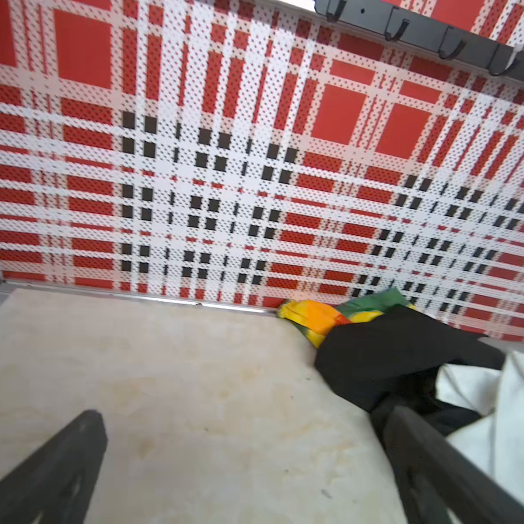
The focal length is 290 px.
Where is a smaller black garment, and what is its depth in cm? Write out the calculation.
Position in the image: (380, 357)
Edge pixels: (324, 379), (465, 331)
Apparent size = √((465 − 324)² + (379 − 331)²) = 149 px
Physical size ≈ 21.0 cm
Distance = focal length × physical size / apparent size = 290 × 21.0 / 149 = 40.9 cm
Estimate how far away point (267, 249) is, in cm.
56.8
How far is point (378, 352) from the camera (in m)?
0.429
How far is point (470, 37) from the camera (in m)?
0.385
